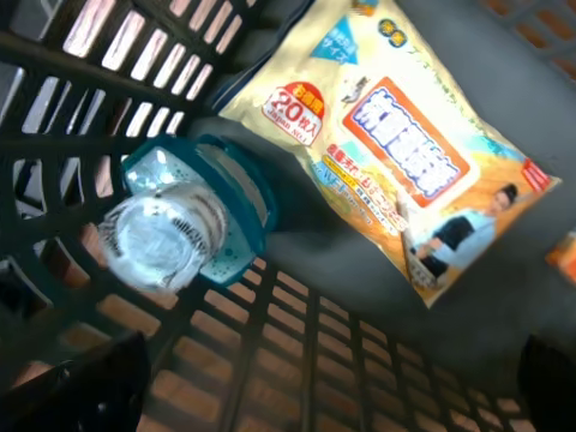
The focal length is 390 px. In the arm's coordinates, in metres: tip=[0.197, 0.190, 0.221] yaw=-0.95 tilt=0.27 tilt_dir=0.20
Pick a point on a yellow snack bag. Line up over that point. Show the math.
Yellow snack bag: at (354, 100)
Where the gripper would land: (299, 206)
Error right in the picture ≈ 0.036 m
Error up in the picture ≈ 0.074 m
Picture right, in the arm's axes = (cos(yaw), sin(yaw)) = (cos(-0.95), sin(-0.95)) = (0.582, -0.813)
Picture up, in the arm's axes = (-sin(yaw), cos(yaw)) = (0.813, 0.582)
Move = error right × picture right + error up × picture up = 0.036 × (0.582, -0.813) + 0.074 × (0.813, 0.582) = (0.081, 0.014) m
New position = tip + move = (0.197, 0.190) + (0.081, 0.014) = (0.278, 0.204) m
Distance to move = √(0.081² + 0.014²) = 0.082 m
Lined up to begin with (within 0.02 m)? 0.082 ≥ 0.02, so no
